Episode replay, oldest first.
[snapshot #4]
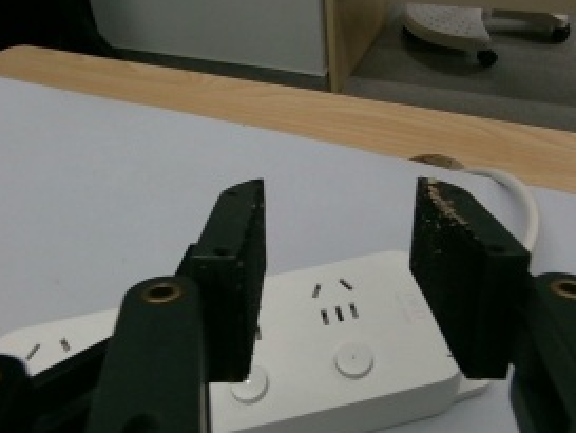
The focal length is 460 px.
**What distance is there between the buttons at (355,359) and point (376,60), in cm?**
In the real scene, the buttons at (355,359) and point (376,60) are separated by 174.3 centimeters, point to point.

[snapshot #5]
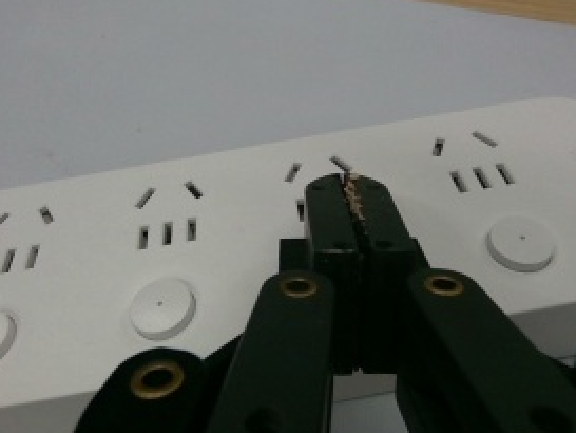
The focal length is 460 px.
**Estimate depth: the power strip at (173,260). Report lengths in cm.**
Relative to the camera, the power strip at (173,260) sits at a depth of 11.4 centimeters.

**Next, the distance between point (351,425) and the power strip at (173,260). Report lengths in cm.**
distance from point (351,425) to the power strip at (173,260) is roughly 6.0 centimeters

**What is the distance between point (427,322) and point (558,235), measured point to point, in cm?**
The straight-line distance between point (427,322) and point (558,235) is 6.3 centimeters.

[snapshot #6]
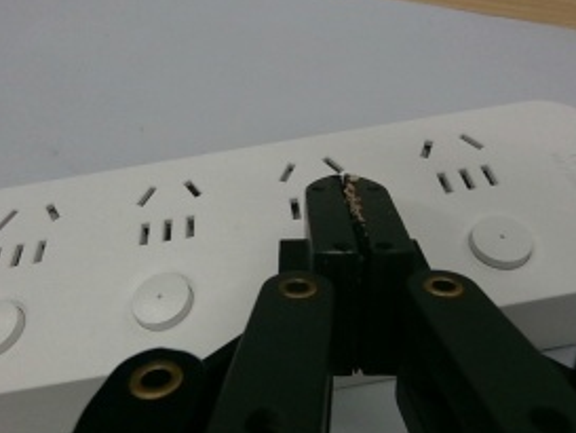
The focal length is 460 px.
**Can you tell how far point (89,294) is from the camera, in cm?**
The camera sees point (89,294) at a depth of 11.6 centimeters.

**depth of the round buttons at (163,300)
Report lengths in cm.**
The depth of the round buttons at (163,300) is 11.0 centimeters.

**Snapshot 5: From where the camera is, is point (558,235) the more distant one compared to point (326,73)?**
no

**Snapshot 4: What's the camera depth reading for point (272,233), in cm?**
Point (272,233) appears at a camera distance of 28.6 centimeters.

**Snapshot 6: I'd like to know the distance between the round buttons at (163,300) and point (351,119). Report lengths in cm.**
Going straight from the round buttons at (163,300) to point (351,119) covers 12.4 centimeters.

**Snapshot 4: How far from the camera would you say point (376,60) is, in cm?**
The depth of point (376,60) is 176.1 centimeters.

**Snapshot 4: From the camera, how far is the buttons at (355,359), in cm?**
The distance between the camera and the buttons at (355,359) comes out to 18.2 centimeters.

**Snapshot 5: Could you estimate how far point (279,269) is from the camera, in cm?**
The camera is separated from point (279,269) by 9.5 centimeters.

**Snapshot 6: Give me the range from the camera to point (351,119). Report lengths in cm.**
Seen from the camera, point (351,119) lies at a depth of 20.1 centimeters.

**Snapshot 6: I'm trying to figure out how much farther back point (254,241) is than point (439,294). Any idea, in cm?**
The difference in camera distance, point (254,241) minus point (439,294), is 5.2 centimeters.

